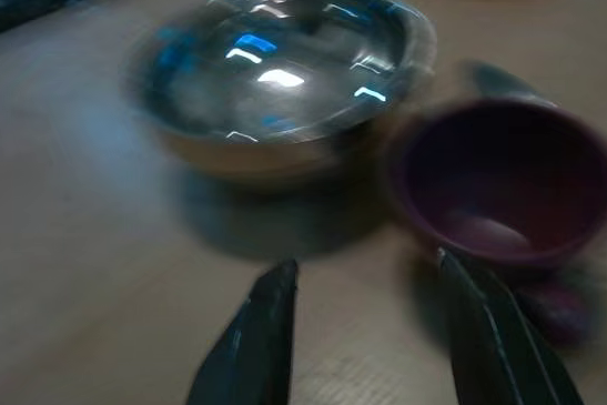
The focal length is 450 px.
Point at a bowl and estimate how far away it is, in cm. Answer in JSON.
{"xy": [267, 87], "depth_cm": 30.1}
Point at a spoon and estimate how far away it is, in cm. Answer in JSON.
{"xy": [492, 81], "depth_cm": 32.4}
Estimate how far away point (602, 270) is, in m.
0.222
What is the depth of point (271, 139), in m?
0.225
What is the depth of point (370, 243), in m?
0.249
